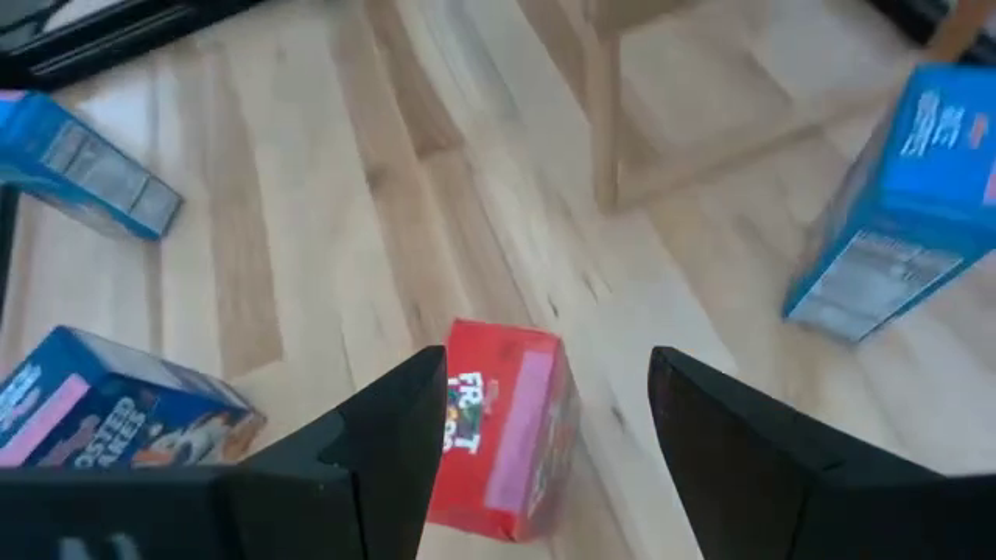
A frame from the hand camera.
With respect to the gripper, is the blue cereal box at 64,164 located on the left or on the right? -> left
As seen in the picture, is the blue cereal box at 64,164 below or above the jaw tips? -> above
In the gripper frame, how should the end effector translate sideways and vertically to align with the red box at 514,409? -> 0.2 inches left / 2.0 inches down
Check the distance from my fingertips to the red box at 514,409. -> 3.2 inches
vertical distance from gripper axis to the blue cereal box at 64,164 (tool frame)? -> 0.6 inches up
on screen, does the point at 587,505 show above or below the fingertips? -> below
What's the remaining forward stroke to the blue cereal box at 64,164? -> 9.7 inches
